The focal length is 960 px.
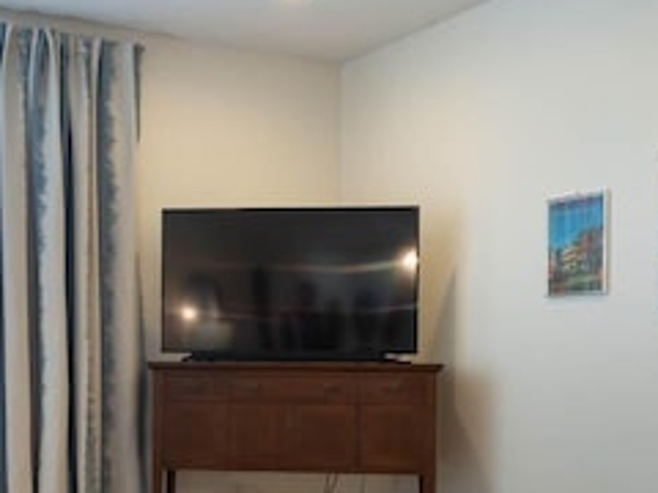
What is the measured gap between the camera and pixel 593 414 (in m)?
3.92

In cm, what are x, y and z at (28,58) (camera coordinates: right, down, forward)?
(-140, -86, 445)

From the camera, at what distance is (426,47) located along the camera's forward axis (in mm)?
4933

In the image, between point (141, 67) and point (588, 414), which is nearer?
point (588, 414)

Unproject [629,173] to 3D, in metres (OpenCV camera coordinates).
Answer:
(1.13, -0.26, 3.91)

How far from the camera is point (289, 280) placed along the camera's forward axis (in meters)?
4.53

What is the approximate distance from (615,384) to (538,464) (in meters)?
0.52

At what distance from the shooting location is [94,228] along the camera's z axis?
4.49 metres

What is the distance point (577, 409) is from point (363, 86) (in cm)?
219

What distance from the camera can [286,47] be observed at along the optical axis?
520 centimetres

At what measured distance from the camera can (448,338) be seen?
4694 millimetres

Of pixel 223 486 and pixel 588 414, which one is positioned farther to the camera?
pixel 223 486

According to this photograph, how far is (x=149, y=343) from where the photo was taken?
4.75 m

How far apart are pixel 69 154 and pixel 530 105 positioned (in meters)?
2.08

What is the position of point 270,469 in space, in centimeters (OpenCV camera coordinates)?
(-26, 100, 419)

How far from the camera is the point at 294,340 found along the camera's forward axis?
4482 millimetres

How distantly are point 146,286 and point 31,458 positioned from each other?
3.49 ft

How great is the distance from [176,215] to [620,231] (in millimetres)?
1958

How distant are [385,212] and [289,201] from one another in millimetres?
864

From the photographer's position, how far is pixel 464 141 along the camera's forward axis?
4.67m
